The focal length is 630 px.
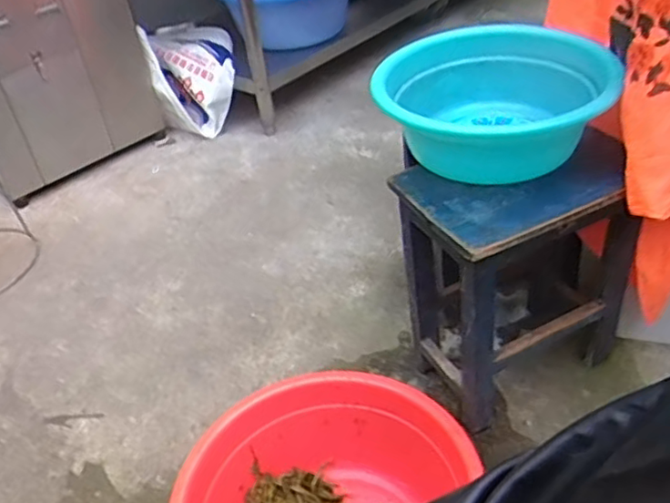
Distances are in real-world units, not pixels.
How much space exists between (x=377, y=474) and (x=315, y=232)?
695mm

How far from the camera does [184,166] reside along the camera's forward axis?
1.907 m

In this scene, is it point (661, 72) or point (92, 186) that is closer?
point (661, 72)

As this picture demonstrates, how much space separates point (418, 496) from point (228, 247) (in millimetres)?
809

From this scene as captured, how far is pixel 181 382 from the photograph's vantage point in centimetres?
120.7

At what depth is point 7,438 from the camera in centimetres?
113.0

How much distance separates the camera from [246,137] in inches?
78.54

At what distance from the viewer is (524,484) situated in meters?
0.317

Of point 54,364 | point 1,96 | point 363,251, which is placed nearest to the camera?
point 54,364

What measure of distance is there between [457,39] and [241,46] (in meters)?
1.194

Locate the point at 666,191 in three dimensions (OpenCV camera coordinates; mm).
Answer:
(419, -75, 793)

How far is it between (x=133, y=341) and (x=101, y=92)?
2.965 ft

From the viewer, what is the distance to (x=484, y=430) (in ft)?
3.417

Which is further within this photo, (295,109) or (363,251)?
(295,109)

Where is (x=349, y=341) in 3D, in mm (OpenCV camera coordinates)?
(28, 179, 1252)

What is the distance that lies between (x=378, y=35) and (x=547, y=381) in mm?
1489

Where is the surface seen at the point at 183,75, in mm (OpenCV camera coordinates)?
(-490, -569, 2032)

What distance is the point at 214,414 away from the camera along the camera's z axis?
1.145 metres

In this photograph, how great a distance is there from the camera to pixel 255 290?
4.609 feet

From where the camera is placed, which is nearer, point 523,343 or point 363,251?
point 523,343

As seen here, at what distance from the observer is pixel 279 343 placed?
49.81 inches

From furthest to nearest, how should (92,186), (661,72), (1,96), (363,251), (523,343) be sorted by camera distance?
(92,186) → (1,96) → (363,251) → (523,343) → (661,72)

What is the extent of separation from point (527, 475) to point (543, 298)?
3.205 ft
